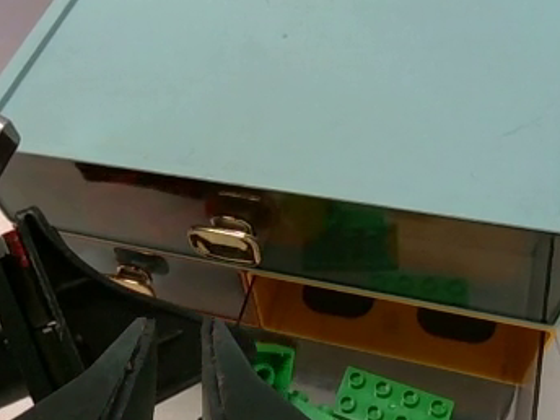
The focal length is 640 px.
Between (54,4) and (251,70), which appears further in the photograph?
(54,4)

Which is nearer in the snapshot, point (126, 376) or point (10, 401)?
point (126, 376)

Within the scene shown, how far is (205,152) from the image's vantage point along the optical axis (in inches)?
12.67

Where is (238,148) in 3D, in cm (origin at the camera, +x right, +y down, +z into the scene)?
(-2.1, -3.0, 32.1)

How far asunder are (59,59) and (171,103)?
89mm

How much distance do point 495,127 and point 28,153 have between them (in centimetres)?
23.6

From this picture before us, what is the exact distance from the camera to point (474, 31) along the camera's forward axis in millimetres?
355

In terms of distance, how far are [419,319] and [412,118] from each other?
0.486 ft

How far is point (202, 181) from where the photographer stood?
1.026ft

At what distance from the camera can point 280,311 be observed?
42.3cm

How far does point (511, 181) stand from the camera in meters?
0.291

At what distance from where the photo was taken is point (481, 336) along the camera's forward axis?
15.86 inches

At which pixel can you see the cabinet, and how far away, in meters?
(336, 44), 0.362 meters

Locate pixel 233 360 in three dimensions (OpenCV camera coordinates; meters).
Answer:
(-0.008, 0.026, 0.110)

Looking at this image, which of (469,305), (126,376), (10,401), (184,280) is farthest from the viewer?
(184,280)

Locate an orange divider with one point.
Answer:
(401,319)

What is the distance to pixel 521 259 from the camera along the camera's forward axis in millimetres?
295

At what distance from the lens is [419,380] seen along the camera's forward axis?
16.55 inches

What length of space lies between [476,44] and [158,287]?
0.237 metres
